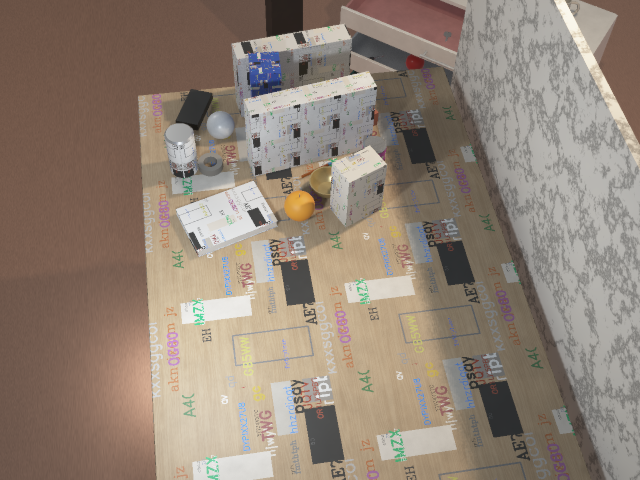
1. Quick one: depth of the box seen at <309, 122> in m? Answer in a sentence.
The box seen at <309, 122> sits about 1.88 m away.
2. Depth check: which is nearer the camera, the book seen at <226, 218> or the surface at <96, 341>? Tell me briefly.
Going with the book seen at <226, 218>.
3. How far is the ball seen at <220, 125> from me, looking through this camera in m? Tell me briefly.
Somewhere near 1.98 m.
4. What depth does the camera see the can seen at <181, 150> at in m? Tell me briefly.
Estimated at 1.87 m.
